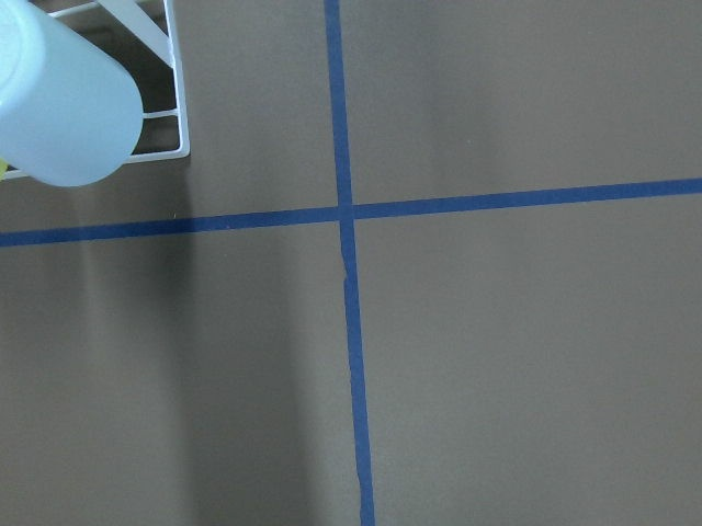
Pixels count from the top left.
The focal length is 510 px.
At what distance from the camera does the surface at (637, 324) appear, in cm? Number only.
33.9
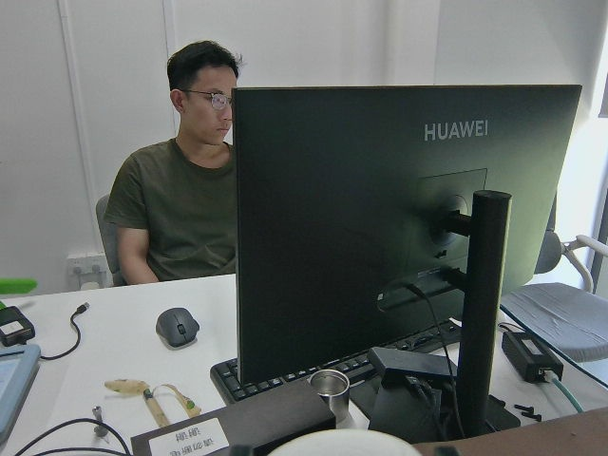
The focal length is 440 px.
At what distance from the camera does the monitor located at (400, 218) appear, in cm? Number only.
50.2
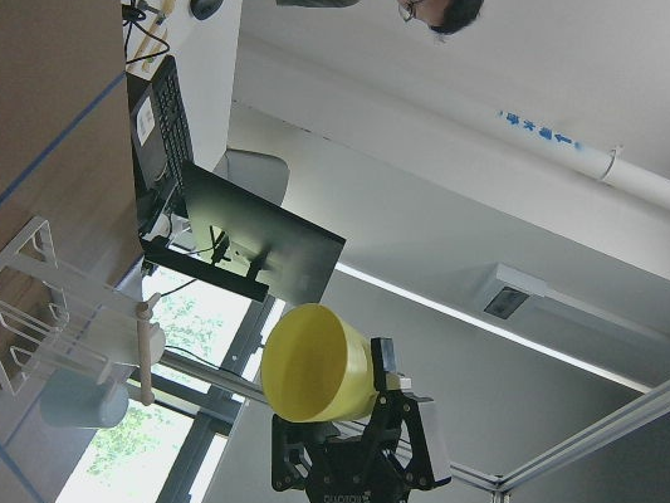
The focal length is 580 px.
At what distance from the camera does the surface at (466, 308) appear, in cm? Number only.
297.4
